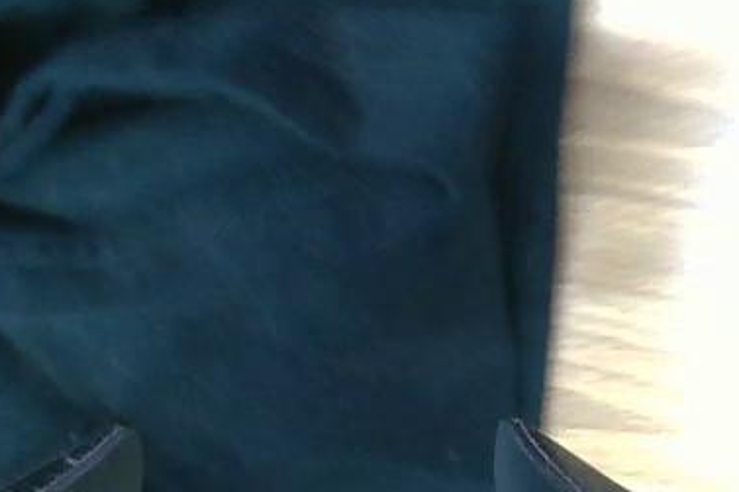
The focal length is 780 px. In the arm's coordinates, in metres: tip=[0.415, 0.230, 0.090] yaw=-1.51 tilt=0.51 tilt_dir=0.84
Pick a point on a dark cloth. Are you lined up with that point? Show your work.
Dark cloth: pixel (167, 149)
Where the gripper would land: (396, 325)
Error right in the image: about -0.057 m
Error up in the image: about 0.040 m
Image right, in the arm's axes = (cos(yaw), sin(yaw)) = (cos(-1.51), sin(-1.51)) = (0.061, -0.998)
Image up, in the arm's axes = (-sin(yaw), cos(yaw)) = (0.998, 0.061)
Move = error right * image right + error up * image up = -0.057 * (0.061, -0.998) + 0.040 * (0.998, 0.061) = (0.036, 0.059) m
Target = tip + move = (0.415, 0.230) + (0.036, 0.059) = (0.451, 0.289) m
Length of the move = sqrt(0.036^2 + 0.059^2) = 0.069 m
Lined up (within 0.02 m)? 0.069 >= 0.02, so no
